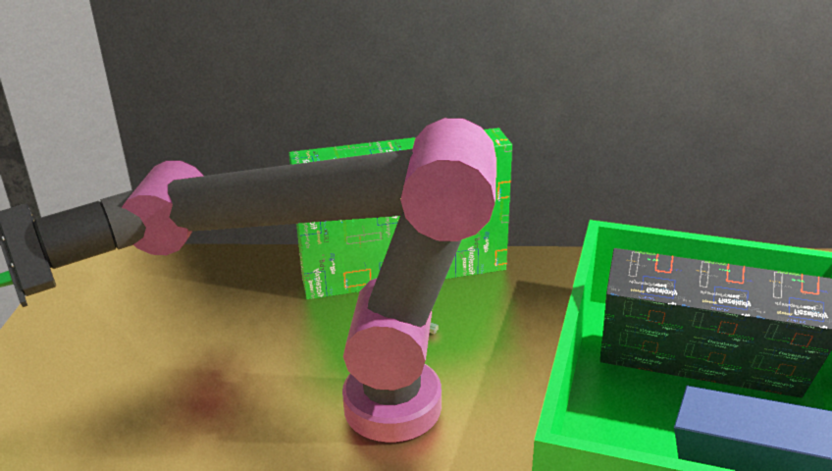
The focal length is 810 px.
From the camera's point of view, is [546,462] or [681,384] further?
[681,384]

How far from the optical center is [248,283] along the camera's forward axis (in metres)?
1.147

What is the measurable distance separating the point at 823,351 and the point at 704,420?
185 millimetres

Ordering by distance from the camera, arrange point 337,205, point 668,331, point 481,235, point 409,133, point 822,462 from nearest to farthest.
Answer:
point 822,462, point 337,205, point 668,331, point 481,235, point 409,133

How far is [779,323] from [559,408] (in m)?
0.234

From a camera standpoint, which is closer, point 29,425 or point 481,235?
point 29,425

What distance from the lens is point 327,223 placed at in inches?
41.63

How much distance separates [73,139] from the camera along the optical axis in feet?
11.185

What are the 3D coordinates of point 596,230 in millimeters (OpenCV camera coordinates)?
(226, -7, 1022)

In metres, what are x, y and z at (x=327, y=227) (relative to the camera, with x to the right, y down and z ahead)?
(-0.116, -0.011, 1.060)

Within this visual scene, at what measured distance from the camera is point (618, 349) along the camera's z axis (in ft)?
3.099

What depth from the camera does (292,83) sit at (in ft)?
4.609

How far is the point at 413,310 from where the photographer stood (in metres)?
0.814

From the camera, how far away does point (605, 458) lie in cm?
70.3

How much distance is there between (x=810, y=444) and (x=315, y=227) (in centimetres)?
62.1

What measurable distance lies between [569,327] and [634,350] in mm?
127

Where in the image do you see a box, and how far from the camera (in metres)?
(716,322), 0.838 metres

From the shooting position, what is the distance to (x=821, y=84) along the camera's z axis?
1.366 metres
